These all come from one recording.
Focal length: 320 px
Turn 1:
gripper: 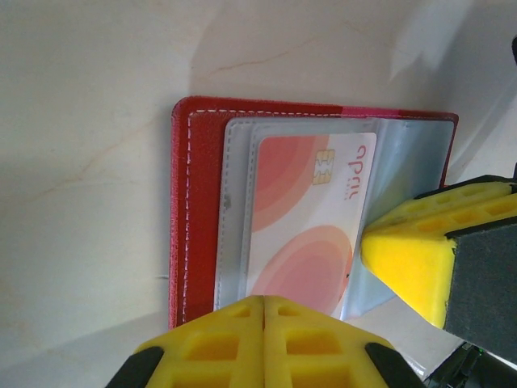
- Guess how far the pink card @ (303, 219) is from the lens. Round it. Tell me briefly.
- That's 11 centimeters.
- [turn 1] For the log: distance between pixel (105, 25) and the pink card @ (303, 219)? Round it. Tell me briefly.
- Approximately 8 centimeters.
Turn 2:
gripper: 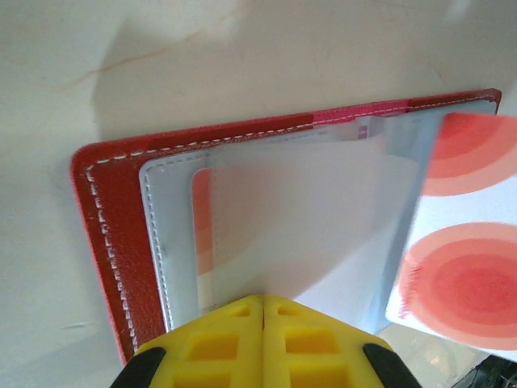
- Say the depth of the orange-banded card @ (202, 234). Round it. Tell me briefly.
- 8 centimeters from the camera.
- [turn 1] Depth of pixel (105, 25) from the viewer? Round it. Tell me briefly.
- Roughly 6 centimeters.
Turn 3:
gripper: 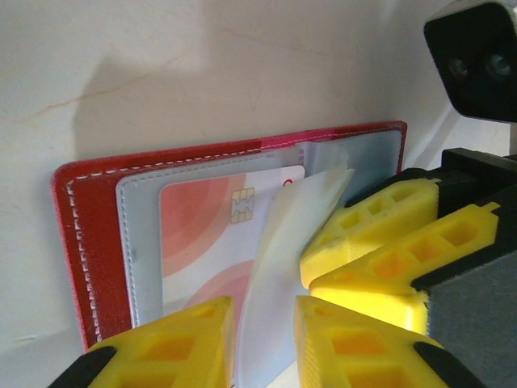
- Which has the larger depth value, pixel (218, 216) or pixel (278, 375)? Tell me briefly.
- I think pixel (278, 375).
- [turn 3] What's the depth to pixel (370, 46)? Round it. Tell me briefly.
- Looks like 13 centimeters.
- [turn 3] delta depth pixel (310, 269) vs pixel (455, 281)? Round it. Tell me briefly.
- Depth difference is 5 centimeters.
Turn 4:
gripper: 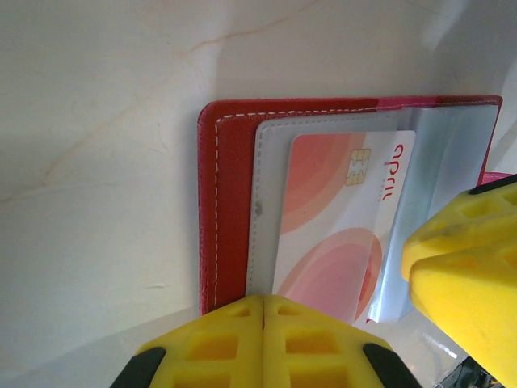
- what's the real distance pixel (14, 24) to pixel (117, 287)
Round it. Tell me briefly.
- Straight line: 5 centimeters.
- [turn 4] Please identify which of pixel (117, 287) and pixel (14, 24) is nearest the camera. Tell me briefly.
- The nearer one is pixel (14, 24).
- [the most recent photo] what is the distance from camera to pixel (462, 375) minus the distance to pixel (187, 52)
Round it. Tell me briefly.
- It's 28 centimeters farther away.
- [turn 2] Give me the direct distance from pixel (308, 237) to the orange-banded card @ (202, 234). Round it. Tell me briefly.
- Estimated: 3 centimeters.
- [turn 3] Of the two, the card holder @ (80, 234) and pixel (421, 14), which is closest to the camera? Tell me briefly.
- It looks like the card holder @ (80, 234) is nearer.
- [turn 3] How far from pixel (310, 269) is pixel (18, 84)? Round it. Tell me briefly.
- I get 11 centimeters.
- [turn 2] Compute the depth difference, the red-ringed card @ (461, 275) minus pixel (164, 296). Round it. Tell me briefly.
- Something like 3 centimeters.
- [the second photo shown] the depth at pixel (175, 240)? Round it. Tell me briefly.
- 7 centimeters or so.
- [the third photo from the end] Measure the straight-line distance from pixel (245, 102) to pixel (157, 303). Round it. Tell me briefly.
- Straight line: 5 centimeters.
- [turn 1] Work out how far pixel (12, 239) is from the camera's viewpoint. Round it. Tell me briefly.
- That's 6 centimeters.
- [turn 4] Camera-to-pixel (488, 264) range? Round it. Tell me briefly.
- Around 8 centimeters.
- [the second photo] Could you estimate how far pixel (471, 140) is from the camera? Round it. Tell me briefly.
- Close to 10 centimeters.
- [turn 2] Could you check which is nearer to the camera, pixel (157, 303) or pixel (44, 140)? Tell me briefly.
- The closer one is pixel (44, 140).
